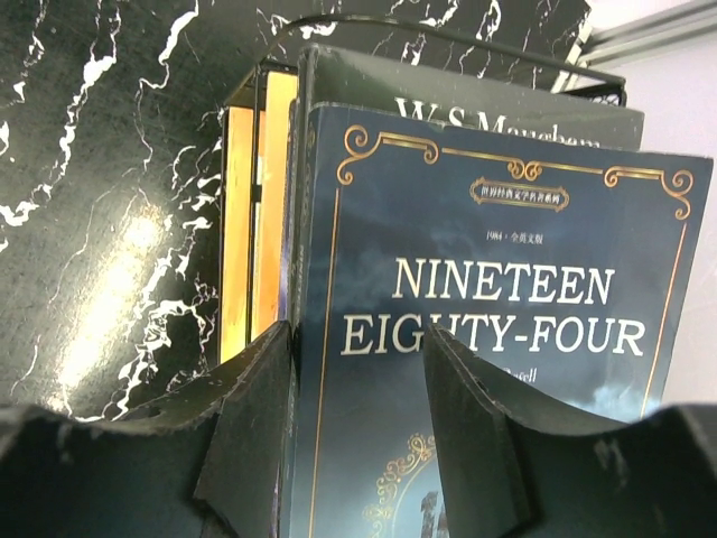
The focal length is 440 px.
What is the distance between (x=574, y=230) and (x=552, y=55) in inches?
16.60

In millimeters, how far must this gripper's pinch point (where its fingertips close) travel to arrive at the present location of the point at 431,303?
27

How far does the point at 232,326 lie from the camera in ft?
1.29

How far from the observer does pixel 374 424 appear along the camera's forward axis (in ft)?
0.50

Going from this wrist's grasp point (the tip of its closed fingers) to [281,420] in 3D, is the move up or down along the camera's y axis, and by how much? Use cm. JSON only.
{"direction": "down", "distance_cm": 2.3}

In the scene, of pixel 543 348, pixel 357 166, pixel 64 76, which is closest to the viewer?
pixel 357 166

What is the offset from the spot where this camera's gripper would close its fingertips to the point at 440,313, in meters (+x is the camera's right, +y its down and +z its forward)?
(0.029, -0.006, 0.003)

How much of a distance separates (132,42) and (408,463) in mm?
362

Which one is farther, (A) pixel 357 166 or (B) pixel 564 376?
(B) pixel 564 376

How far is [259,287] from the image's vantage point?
24.5 cm

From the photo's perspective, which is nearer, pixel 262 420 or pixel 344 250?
pixel 262 420

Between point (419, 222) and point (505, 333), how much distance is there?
54 mm

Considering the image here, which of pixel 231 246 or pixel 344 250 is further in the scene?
pixel 231 246

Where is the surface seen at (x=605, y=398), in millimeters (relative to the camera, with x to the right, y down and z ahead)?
(97, 50, 174)

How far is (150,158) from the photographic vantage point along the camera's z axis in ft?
1.17

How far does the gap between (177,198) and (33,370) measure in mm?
182

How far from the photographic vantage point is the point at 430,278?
0.486 feet

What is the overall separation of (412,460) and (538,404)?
9.2cm

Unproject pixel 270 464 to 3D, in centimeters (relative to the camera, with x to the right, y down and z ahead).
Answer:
(-2.4, 4.9, 11.2)

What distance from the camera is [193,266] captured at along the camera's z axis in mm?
385

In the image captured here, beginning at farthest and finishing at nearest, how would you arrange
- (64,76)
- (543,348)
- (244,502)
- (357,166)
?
(64,76) → (543,348) → (357,166) → (244,502)

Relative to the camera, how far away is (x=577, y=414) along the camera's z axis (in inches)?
2.86

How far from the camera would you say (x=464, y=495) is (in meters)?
0.09

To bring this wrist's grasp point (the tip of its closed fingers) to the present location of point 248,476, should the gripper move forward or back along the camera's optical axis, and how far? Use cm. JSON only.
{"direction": "back", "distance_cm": 6.0}

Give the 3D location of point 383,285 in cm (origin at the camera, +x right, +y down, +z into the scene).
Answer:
(0.7, 0.4, 14.4)

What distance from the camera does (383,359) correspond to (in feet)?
0.49
